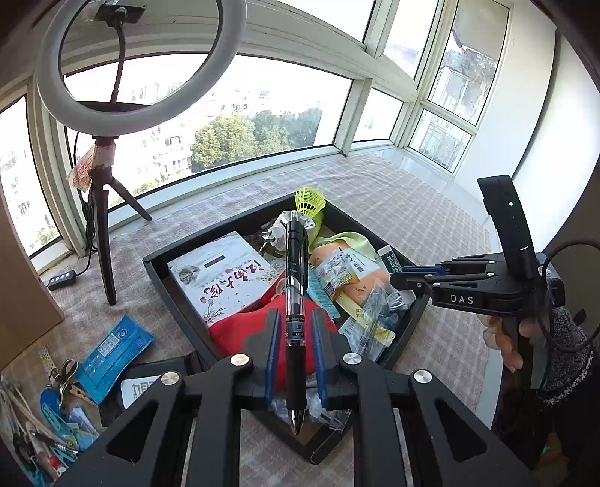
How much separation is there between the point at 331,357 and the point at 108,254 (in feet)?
1.03

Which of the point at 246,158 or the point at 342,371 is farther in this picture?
the point at 246,158

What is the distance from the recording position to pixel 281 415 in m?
0.19

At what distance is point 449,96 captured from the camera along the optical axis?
93.1 cm

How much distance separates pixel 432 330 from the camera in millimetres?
341

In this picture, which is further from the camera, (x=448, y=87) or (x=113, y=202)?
(x=448, y=87)

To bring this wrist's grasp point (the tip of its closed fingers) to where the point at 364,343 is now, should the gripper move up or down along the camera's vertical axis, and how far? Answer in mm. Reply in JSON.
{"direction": "down", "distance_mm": 70}

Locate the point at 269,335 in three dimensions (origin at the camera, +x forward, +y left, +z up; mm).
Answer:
(95, 12, -35)

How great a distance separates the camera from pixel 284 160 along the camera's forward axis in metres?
0.63

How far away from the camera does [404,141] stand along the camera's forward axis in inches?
49.33

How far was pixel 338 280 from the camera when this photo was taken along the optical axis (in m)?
0.30

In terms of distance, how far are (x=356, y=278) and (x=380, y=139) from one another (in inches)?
47.03

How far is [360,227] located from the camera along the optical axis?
420mm

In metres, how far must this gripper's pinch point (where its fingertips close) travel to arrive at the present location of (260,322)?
0.12

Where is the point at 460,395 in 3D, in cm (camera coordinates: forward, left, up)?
(25.4, -27.1, -23.5)

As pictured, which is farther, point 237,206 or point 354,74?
point 354,74

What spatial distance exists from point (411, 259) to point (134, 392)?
542mm

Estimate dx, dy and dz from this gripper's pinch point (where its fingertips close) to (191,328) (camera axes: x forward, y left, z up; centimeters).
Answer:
(8.9, 11.3, -4.5)

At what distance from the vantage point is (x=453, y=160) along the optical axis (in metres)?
1.13

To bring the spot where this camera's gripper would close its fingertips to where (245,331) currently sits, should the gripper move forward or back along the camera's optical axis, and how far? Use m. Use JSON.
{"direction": "forward", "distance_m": 0.102}

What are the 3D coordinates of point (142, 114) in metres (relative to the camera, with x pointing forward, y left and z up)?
(0.181, 0.175, 0.158)

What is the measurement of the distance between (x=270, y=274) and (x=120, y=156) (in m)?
0.35

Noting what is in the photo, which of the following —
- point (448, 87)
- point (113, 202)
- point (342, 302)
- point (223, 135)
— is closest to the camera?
point (342, 302)

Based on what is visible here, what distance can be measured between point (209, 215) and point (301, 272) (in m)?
0.34

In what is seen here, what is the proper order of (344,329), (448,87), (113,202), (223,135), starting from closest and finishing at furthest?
(344,329)
(113,202)
(223,135)
(448,87)

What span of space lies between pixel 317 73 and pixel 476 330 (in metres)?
0.78

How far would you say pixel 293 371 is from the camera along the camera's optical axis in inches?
4.08
